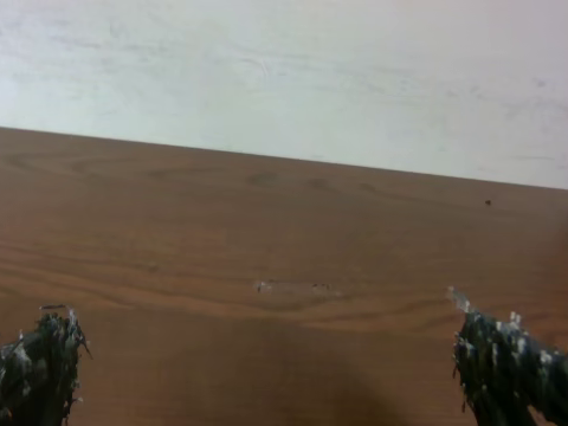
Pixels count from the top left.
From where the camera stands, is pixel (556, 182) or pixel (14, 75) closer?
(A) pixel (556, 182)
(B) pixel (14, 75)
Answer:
B
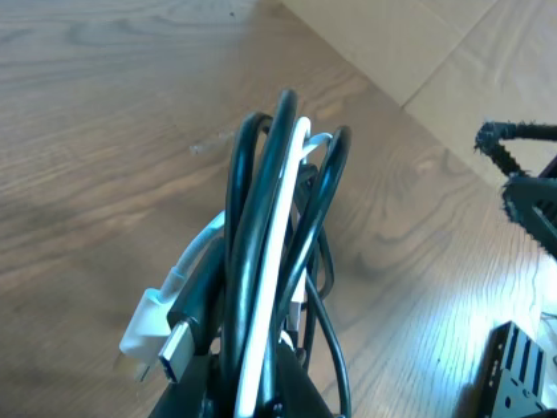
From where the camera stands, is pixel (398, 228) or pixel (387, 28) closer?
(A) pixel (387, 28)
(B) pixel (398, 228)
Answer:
B
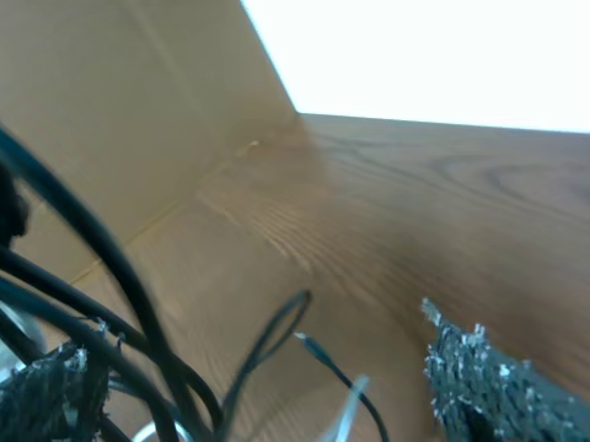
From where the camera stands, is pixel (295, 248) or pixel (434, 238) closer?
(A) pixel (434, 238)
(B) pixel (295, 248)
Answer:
A
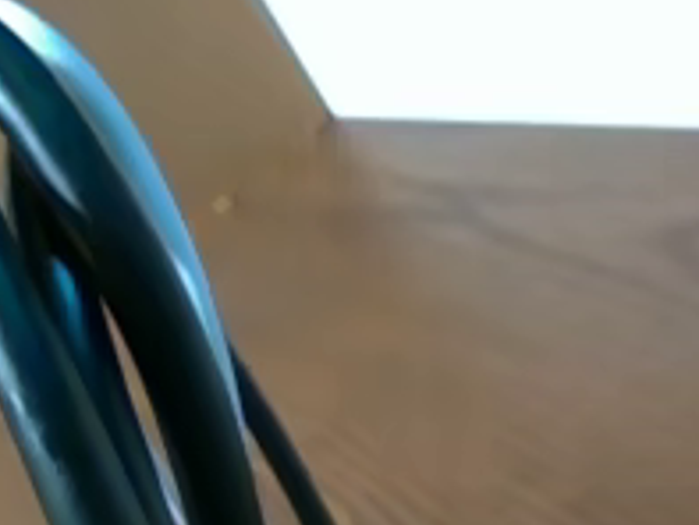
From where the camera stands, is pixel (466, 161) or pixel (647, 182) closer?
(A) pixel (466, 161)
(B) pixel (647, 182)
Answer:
B
